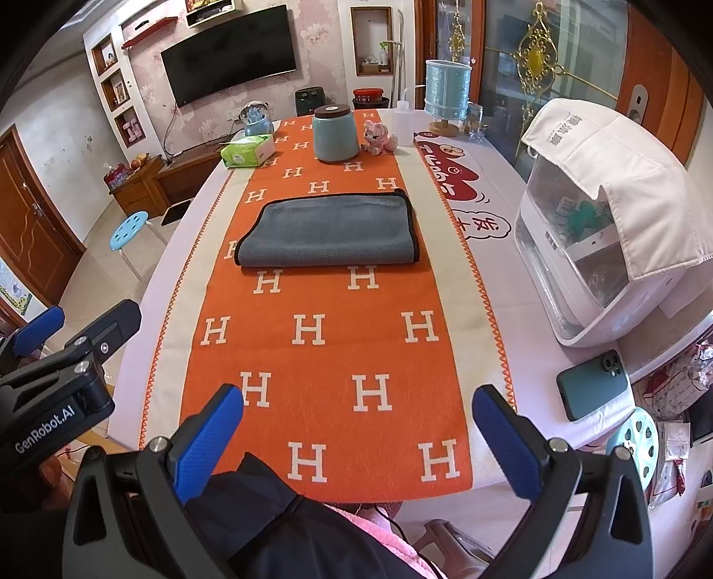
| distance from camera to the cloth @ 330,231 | 452 mm. |
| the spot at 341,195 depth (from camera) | 519 mm. |
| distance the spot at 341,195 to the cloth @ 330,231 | 117 mm. |
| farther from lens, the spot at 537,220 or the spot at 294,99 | The spot at 294,99. |
